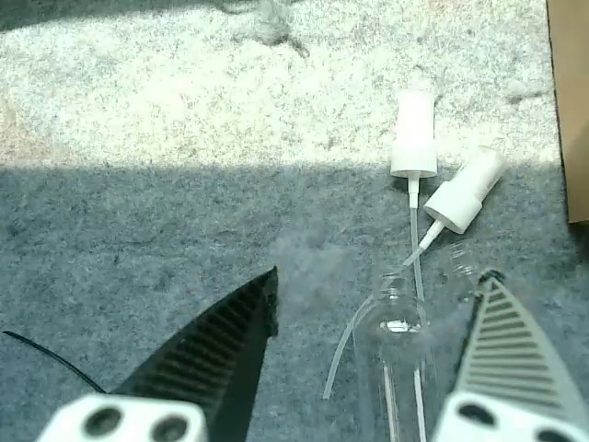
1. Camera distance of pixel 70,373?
About 24cm
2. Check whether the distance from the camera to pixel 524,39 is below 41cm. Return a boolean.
True
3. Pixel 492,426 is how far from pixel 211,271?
About 18cm
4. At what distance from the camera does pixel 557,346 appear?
About 20cm
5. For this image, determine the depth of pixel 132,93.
About 25cm
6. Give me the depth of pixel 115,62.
About 25cm
